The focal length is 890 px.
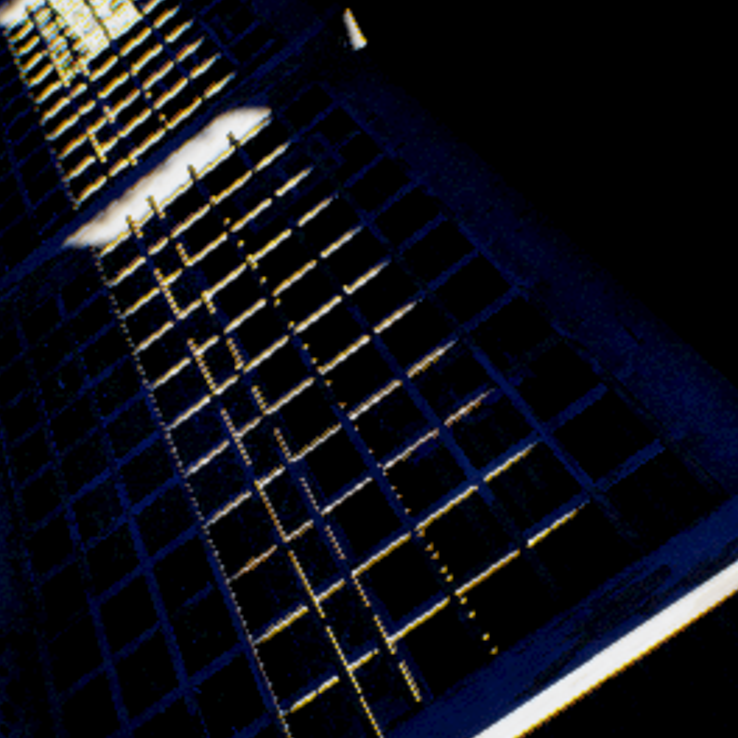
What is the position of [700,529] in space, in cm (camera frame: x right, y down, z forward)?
(123, 62, 330)

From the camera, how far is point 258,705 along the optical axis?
274 inches

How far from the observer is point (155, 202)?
664 centimetres

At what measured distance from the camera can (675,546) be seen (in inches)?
130

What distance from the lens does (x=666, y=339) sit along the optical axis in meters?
4.33

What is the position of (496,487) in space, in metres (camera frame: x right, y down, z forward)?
(1.21, 1.19, 8.53)

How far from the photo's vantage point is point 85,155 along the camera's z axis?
16541 mm

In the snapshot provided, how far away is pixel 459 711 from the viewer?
329cm

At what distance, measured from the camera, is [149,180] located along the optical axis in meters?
6.65

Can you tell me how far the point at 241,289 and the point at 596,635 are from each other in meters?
9.42

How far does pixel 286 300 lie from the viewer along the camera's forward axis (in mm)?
11533

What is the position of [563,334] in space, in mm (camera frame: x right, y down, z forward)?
(910, -134, 4280)

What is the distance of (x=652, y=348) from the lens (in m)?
4.34

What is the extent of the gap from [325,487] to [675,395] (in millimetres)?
5780
